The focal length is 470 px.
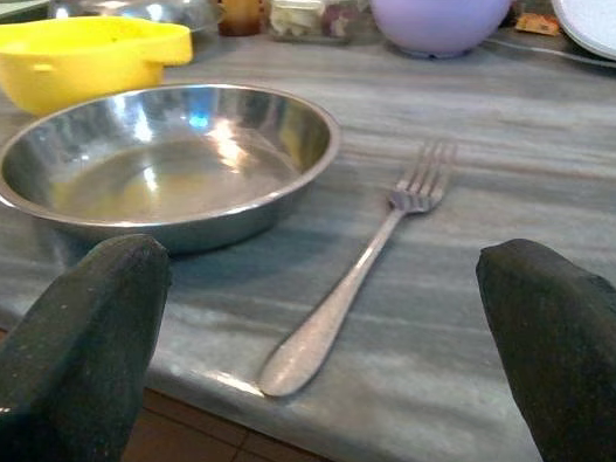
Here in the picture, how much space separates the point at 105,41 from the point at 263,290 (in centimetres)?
27.0

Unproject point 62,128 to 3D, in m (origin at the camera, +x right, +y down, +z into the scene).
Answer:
(-0.131, -0.055, 0.252)

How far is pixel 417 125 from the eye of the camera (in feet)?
1.02

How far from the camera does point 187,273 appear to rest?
7.42 inches

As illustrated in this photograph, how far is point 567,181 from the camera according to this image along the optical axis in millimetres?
246

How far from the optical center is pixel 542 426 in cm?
7.6

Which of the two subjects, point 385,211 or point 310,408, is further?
point 385,211

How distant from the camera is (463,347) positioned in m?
0.15

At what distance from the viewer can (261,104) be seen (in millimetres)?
269

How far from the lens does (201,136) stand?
0.27m

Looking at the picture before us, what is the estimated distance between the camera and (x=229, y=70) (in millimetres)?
426

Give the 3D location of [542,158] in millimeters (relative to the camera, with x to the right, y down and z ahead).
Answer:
(134, -41, 269)

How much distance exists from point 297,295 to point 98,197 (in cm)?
12.2

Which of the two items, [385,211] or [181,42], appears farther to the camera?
[181,42]

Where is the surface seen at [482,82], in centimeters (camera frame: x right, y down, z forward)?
(14.2, -12.1, 38.5)

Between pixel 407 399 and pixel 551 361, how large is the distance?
2.85 inches

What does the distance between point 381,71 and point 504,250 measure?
1.159 ft

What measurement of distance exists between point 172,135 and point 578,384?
25.2 cm

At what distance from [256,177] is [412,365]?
0.13 m

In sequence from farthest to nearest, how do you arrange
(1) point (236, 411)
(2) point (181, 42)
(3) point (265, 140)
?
(2) point (181, 42)
(3) point (265, 140)
(1) point (236, 411)

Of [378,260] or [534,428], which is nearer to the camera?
[534,428]

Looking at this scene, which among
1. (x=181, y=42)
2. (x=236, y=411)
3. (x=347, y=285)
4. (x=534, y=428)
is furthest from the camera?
(x=181, y=42)

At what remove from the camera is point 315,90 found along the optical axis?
37.6cm
